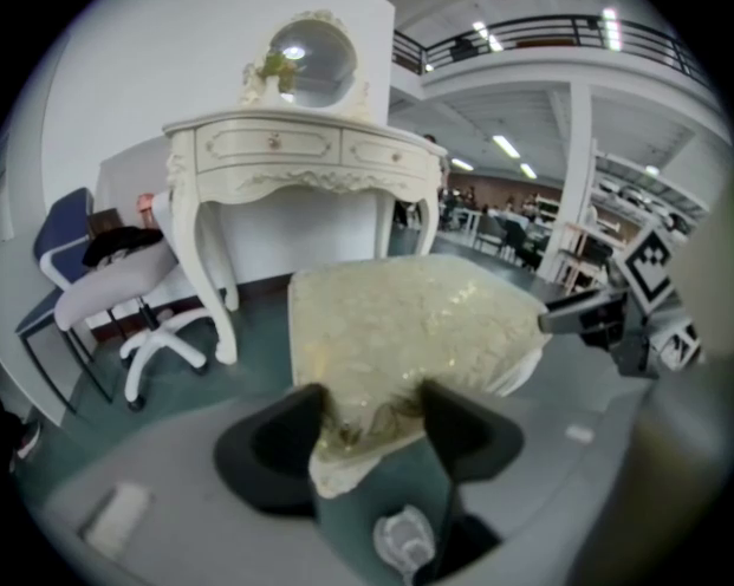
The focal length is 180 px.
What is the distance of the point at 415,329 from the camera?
0.369ft

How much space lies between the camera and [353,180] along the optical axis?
51.6cm

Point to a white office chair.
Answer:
(119, 278)

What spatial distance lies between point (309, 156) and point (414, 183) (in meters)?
0.401

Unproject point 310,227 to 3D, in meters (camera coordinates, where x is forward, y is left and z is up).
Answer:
(0.911, 0.307, 0.356)

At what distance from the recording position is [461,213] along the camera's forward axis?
5109 mm

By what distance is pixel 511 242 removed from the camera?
220.8cm

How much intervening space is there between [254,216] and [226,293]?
0.415 metres

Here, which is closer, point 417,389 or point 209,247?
point 417,389

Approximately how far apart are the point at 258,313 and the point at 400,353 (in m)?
0.883

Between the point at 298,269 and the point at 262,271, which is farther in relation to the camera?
the point at 298,269

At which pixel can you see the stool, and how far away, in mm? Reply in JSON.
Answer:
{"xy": [404, 325], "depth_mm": 114}

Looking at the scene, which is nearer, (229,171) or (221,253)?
(229,171)

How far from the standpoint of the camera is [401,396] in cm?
9.1

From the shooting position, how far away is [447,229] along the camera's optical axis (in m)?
5.240

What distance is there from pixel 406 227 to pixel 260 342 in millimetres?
3380

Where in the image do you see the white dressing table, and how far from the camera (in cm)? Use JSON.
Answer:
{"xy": [299, 149], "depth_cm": 39.2}

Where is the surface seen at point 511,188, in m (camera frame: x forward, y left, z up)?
(4.544, -4.861, 3.583)

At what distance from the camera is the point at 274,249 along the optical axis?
86.3cm

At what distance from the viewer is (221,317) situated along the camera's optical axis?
0.480 m
